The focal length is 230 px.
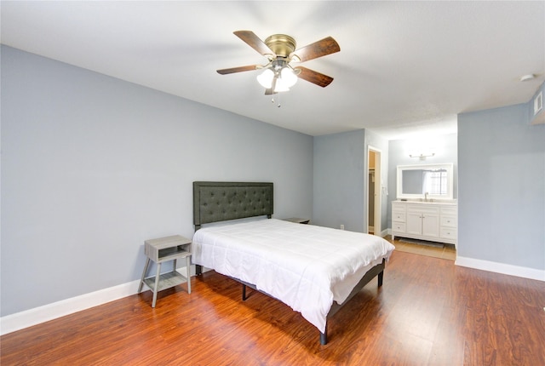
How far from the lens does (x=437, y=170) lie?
5.15m

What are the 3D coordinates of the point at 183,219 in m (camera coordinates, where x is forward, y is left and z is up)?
(3.08, 1.20, -0.49)

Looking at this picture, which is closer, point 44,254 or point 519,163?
point 44,254

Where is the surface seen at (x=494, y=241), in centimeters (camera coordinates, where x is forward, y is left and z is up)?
(338, -328, -86)

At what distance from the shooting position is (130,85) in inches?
103

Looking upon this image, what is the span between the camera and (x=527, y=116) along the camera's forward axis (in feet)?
10.3

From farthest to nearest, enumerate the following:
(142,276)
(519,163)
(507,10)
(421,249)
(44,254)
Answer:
1. (421,249)
2. (519,163)
3. (142,276)
4. (44,254)
5. (507,10)

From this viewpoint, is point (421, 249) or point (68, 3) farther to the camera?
point (421, 249)

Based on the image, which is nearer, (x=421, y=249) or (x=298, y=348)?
(x=298, y=348)

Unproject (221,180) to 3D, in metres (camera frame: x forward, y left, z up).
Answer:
(3.53, 0.78, 0.05)

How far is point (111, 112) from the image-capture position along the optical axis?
2488 millimetres

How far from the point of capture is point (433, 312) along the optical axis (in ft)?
7.52

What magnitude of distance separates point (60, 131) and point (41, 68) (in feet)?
1.86

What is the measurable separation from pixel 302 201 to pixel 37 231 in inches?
163

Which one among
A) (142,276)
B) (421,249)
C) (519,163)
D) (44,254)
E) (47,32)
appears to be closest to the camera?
(47,32)

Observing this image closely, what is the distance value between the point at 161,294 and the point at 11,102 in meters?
2.30

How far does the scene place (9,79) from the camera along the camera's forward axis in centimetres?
195

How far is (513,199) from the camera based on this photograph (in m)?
3.26

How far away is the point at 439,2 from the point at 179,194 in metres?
3.06

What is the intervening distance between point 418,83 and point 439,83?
23 centimetres

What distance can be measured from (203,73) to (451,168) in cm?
533

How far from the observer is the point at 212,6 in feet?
4.81

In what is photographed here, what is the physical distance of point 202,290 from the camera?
277 centimetres
